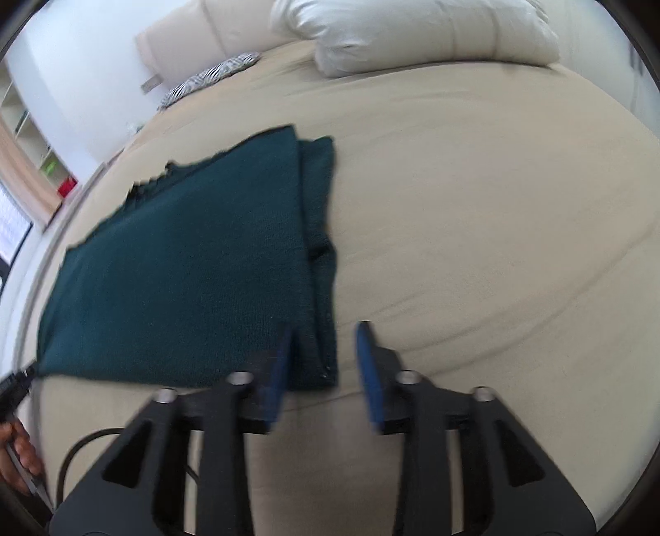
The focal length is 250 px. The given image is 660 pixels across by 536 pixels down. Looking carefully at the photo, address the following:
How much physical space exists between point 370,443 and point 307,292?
0.263 ft

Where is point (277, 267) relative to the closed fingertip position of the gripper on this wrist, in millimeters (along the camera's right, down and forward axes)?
(-29, -37, 16)

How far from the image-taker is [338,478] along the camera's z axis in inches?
3.16

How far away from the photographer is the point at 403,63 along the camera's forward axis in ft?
1.14

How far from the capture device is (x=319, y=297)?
135mm

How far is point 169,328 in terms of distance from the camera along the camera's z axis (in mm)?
138

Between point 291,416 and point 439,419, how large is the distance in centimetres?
7.0

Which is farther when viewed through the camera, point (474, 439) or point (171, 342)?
point (171, 342)

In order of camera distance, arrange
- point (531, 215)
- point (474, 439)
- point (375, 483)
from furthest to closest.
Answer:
point (531, 215) > point (375, 483) > point (474, 439)

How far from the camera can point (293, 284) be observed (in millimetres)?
138

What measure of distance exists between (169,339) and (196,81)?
1.59 metres

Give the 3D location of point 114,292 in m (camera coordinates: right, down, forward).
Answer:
(-0.181, 0.021, 0.165)

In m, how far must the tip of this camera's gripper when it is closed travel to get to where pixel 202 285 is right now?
0.09

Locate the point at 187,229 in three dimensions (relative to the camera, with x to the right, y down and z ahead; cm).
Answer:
(-10.9, -3.0, 18.1)

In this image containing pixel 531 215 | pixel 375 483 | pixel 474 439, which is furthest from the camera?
pixel 531 215

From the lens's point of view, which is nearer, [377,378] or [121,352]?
[377,378]

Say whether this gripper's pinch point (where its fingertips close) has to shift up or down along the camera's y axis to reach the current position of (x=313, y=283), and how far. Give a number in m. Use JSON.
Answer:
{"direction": "up", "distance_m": 0.028}

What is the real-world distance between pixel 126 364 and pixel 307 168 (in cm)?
20.8

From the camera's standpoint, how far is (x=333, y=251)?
152 millimetres

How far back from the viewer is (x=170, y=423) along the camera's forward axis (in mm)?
53

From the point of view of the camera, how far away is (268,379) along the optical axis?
0.254 feet

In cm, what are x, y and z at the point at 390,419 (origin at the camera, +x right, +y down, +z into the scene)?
(1.9, 4.4, 6.4)

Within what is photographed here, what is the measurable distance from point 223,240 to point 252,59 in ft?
4.77

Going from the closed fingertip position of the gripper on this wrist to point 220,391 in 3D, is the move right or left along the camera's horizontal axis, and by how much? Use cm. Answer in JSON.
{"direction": "left", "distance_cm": 3.3}

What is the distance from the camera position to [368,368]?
0.286ft

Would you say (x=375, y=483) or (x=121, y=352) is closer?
(x=375, y=483)

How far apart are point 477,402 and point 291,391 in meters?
0.08
